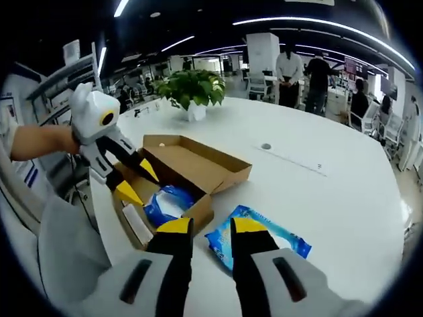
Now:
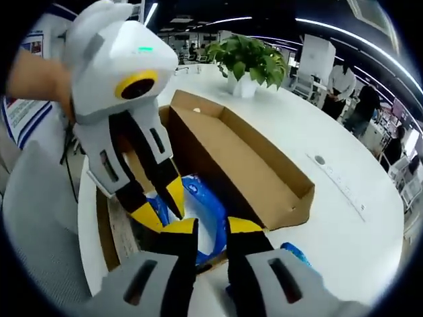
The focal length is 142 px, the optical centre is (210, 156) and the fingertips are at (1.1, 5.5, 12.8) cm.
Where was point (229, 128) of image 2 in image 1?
[188, 150]
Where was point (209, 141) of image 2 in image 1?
[173, 162]
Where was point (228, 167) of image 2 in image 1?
[188, 174]
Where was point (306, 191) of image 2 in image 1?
[243, 168]
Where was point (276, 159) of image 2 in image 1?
[224, 159]
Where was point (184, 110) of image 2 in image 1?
[152, 147]
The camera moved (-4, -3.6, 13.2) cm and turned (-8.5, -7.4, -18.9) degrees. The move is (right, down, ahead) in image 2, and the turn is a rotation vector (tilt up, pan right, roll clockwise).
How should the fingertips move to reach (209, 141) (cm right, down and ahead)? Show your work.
Match in image 1: (173, 162)
Lens distortion: too large to triangulate
Depth by eye ≈ 23.0 cm
Right of the camera = (x − centre x) × depth / focal length = (209 − 210) × 23.0 / 142 = -0.2 cm
Down from the camera = (y − centre y) × depth / focal length = (141 − 156) × 23.0 / 142 = -2.4 cm
Offset = (right, down, depth) − fingertips = (-0.2, -2.4, 23.0) − (1.1, 5.5, 12.8) = (-1.3, -7.9, 10.2) cm
If I closed now, would that point be between the fingertips? no
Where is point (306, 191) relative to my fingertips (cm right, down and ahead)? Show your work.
Match in image 1: (243, 168)
Lens distortion: too large to triangulate
Depth by eye ≈ 20.6 cm
Right of the camera ≈ 17.2 cm
Down from the camera ≈ 6.2 cm
Offset = (right, down, depth) − fingertips = (17.2, 6.2, 20.6) − (1.1, 5.5, 12.8) = (16.1, 0.7, 7.8) cm
If I closed now, would that point be between the fingertips? no
